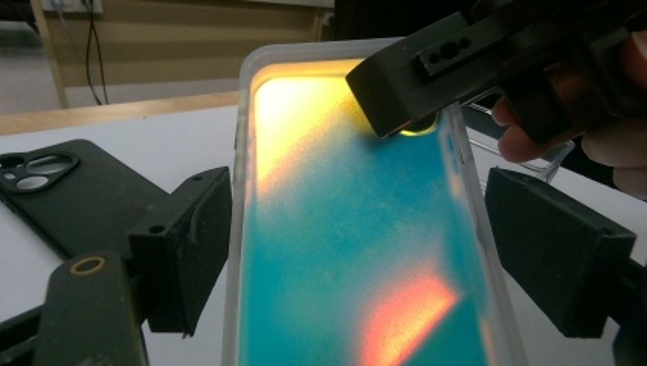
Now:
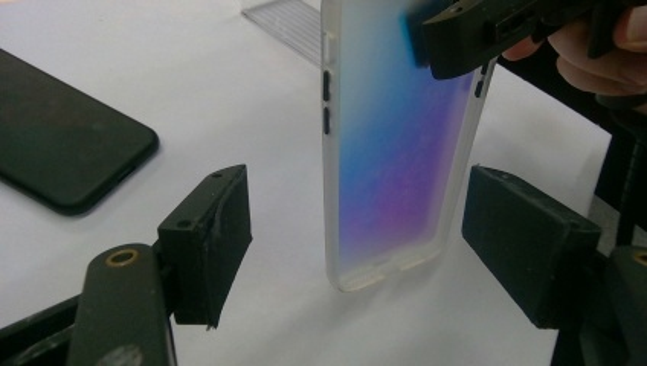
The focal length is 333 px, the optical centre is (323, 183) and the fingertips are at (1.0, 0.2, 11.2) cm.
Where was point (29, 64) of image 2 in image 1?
[116, 159]
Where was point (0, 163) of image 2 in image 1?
[56, 232]
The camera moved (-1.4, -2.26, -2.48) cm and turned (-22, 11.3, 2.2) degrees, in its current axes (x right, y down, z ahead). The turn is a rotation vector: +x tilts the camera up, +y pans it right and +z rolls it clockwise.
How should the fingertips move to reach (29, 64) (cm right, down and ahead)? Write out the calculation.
Same point in image 1: (116, 159)
Lens distortion: small
Without the rotation = (116, 159) rotated by (22, -11.3, -2.2) degrees = (-28, 14)
Shift in x = -28 − 29 = -57 px
Pixels from centre = -28 − 323 = -351 px
Depth = (focal length × move right − pixels from centre × move ahead) ÷ shift = (333 × (-1.4) − (-351) × (-2.48)) ÷ (-57) = (-466.2 − 870.48) ÷ (-57) = -1336.68 ÷ (-57) = 23.5 cm
Right of the camera ≈ -21.0 cm
Down from the camera ≈ -8.5 cm
From the fingertips = (right, down, depth) − fingertips = (-21.0, -8.5, 23.5) − (1.0, 0.2, 11.2) = (-22.0, -8.7, 12.3) cm
Is that point where the fingertips would close? no
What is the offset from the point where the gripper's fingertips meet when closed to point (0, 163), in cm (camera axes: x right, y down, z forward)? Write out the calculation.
Same point in image 1: (56, 232)
Lens distortion: small
Without the rotation = (56, 232) rotated by (22, -11.3, -2.2) degrees = (-79, 113)
Shift in x = -79 − 0 = -79 px
Pixels from centre = -79 − 323 = -402 px
Depth = (focal length × move right − pixels from centre × move ahead) ÷ shift = (333 × (-1.4) − (-402) × (-2.48)) ÷ (-79) = (-466.2 − 996.96) ÷ (-79) = -1463.16 ÷ (-79) = 18.5 cm
Right of the camera ≈ -18.1 cm
Down from the camera ≈ -1.1 cm
From the fingertips = (right, down, depth) − fingertips = (-18.1, -1.1, 18.5) − (1.0, 0.2, 11.2) = (-19.1, -1.3, 7.3) cm
Is that point where the fingertips would close? no
